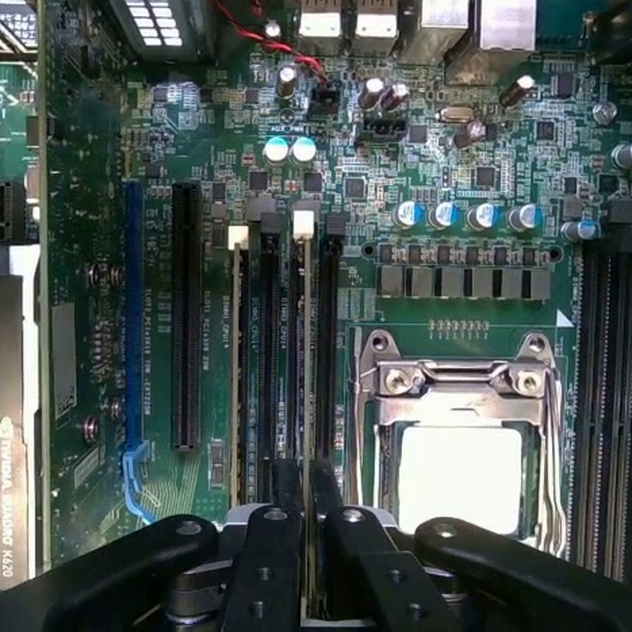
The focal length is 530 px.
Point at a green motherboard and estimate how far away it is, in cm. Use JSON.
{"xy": [102, 186], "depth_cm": 15.0}
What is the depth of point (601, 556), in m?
0.192
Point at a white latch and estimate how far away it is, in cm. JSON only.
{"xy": [303, 222], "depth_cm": 16.7}
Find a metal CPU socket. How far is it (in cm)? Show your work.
Location: (460, 441)
Endpoints: (379, 440), (560, 443)
Span in the image = sqrt((560 - 379)**2 + (443 - 440)**2) = 181 px
Physical span ~ 6.5 cm
Depth = focal length * physical span / span in the image = 530 * 6.5 / 181 = 19.0 cm
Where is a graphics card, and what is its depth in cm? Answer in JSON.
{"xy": [12, 417], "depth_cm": 11.8}
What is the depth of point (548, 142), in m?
0.186
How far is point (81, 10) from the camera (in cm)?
13.2
